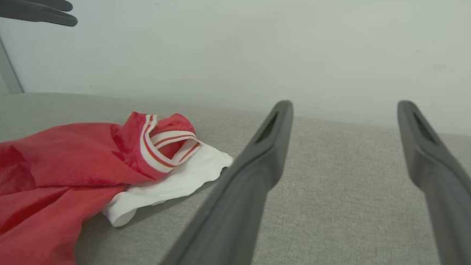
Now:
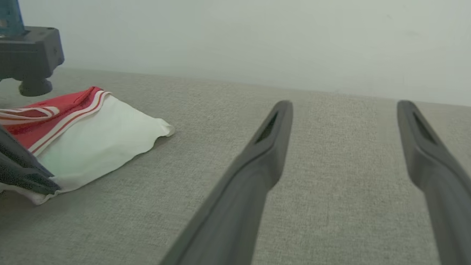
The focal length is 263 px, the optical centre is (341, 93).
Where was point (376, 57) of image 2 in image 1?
[407, 89]
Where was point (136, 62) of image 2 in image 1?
[185, 93]
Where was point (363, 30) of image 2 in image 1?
[394, 64]
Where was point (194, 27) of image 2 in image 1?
[239, 62]
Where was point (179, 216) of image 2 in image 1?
hidden
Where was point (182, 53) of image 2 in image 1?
[227, 85]
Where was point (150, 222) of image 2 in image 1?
hidden
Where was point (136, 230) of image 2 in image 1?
hidden
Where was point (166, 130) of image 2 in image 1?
[229, 161]
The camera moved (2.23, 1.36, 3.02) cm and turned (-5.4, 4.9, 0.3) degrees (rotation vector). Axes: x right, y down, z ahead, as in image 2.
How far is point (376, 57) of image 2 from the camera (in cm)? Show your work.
Same point in image 1: (407, 89)
Lens distortion: small
Corrected for the turn = (407, 89) rotated by (5.4, -4.9, -0.3) degrees = (384, 64)
Disparity in x = 384 - 376 = 8 px, too small to triangulate
Depth by eye ≈ 57.8 cm
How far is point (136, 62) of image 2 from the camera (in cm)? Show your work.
Same point in image 1: (185, 93)
Lens distortion: too large to triangulate
Depth by eye ≈ 60.3 cm
